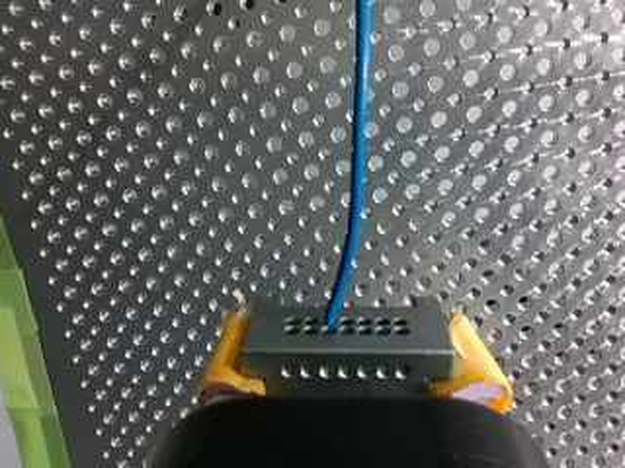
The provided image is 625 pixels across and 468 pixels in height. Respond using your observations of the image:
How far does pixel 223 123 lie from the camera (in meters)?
0.363

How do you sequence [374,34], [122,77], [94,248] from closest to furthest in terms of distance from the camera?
[374,34], [122,77], [94,248]

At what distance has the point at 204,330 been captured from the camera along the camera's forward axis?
15.97 inches

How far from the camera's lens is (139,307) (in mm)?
408

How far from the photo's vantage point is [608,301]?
35.6cm

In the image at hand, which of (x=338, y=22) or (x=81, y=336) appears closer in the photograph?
(x=338, y=22)

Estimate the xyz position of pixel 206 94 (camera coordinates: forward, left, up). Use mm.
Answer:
(360, 64, 84)

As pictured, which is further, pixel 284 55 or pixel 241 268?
pixel 241 268

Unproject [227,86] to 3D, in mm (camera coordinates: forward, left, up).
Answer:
(357, 50, 88)

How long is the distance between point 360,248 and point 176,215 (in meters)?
0.121

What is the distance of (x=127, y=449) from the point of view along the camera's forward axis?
1.456 feet

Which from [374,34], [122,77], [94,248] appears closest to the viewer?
[374,34]

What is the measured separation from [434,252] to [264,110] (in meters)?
0.136

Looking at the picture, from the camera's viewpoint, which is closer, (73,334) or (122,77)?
(122,77)

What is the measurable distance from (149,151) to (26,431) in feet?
0.805

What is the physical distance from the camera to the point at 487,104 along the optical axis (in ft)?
1.101

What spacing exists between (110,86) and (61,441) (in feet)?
0.883

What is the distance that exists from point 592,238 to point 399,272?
4.62 inches

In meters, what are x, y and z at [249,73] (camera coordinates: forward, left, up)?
(0.353, 0.037, 0.095)

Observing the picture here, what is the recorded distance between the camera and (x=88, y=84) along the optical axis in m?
0.372

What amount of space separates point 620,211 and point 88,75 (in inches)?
12.93

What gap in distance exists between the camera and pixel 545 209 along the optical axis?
0.347 metres

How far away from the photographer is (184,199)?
0.381m
